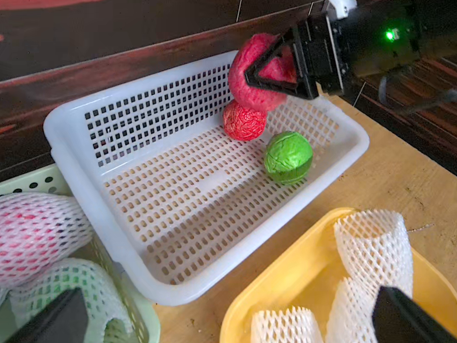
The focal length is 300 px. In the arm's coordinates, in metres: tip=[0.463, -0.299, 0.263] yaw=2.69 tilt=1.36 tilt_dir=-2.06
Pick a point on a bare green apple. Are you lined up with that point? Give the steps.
Bare green apple: pixel (289, 158)
Spot straight below the gripper: below the picture
Offset right in the picture ≈ 0.116 m
Offset up in the picture ≈ 0.255 m
Picture right, in the arm's axes = (cos(yaw), sin(yaw)) = (cos(2.69), sin(2.69)) = (-0.900, 0.436)
Picture up, in the arm's axes = (-sin(yaw), cos(yaw)) = (-0.436, -0.900)
Move = offset right × picture right + offset up × picture up = 0.116 × (-0.900, 0.436) + 0.255 × (-0.436, -0.900) = (-0.216, -0.179) m
New position = tip + move = (0.463, -0.299) + (-0.216, -0.179) = (0.247, -0.478) m
Distance to move = √((-0.216)² + (-0.179)²) = 0.281 m
Lined up (within 0.02 m)? 0.281 ≥ 0.02, so no
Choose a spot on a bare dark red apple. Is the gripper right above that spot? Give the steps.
Bare dark red apple: pixel (242, 89)
Spot straight below the gripper: below the picture
Offset right in the picture ≈ 0.029 m
Offset up in the picture ≈ 0.226 m
Picture right, in the arm's axes = (cos(yaw), sin(yaw)) = (cos(2.69), sin(2.69)) = (-0.900, 0.436)
Picture up, in the arm's axes = (-sin(yaw), cos(yaw)) = (-0.436, -0.900)
Move = offset right × picture right + offset up × picture up = 0.029 × (-0.900, 0.436) + 0.226 × (-0.436, -0.900) = (-0.125, -0.191) m
New position = tip + move = (0.463, -0.299) + (-0.125, -0.191) = (0.338, -0.490) m
Distance to move = √((-0.125)² + (-0.191)²) = 0.228 m
Lined up (within 0.02 m)? 0.228 ≥ 0.02, so no
